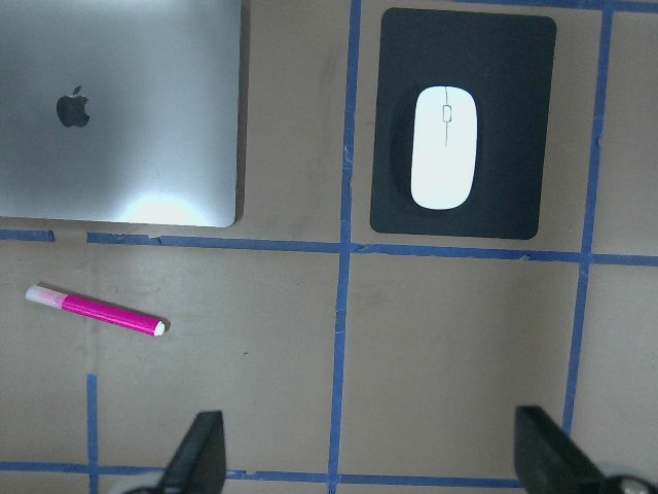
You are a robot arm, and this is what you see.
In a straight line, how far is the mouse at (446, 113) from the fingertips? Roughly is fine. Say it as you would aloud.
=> three hundred forty millimetres
